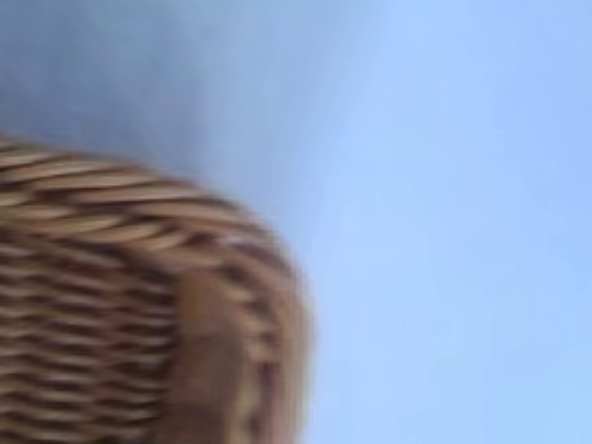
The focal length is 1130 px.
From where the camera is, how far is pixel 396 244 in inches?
12.57

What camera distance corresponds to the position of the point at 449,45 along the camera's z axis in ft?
1.020

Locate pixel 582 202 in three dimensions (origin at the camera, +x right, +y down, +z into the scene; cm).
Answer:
(8.1, -0.5, 31.8)

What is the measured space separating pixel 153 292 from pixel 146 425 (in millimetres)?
37

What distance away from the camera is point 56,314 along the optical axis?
316mm

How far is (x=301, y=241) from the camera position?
31.9 centimetres

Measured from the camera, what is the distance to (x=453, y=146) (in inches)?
12.42

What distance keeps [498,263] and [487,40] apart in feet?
0.207

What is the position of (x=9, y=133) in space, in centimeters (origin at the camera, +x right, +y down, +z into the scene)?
(-7.7, -2.4, 31.1)

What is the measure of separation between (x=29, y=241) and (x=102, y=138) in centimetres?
3.4

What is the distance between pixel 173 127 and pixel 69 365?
2.78 inches

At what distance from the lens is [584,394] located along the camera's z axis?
32.6cm

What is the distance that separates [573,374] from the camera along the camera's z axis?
32.5cm

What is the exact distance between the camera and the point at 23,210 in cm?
23.4

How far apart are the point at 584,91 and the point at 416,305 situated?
77 mm

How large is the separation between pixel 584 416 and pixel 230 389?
5.24 inches

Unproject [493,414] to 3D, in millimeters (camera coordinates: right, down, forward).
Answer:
(56, 54, 327)

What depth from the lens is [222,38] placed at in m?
0.309
